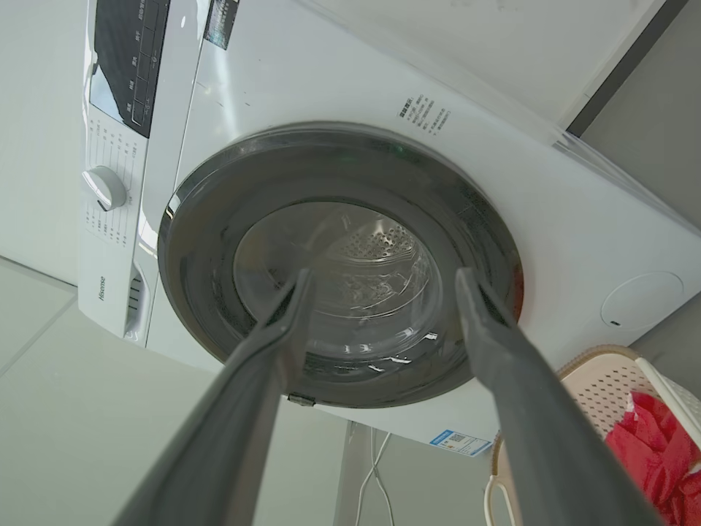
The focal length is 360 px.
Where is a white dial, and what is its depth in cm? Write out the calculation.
Location: (102, 180)
Edges: (94, 167), (118, 206)
Size in pixels = √((118 − 94)² + (206 − 167)²) = 46 px
Real size ≈ 5.4 cm
Distance = focal length × real size ÷ size in pixels = 360 × 5.4 ÷ 46 = 42.3 cm
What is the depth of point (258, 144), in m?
0.362
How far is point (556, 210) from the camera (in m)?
0.433
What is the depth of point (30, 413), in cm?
98.3
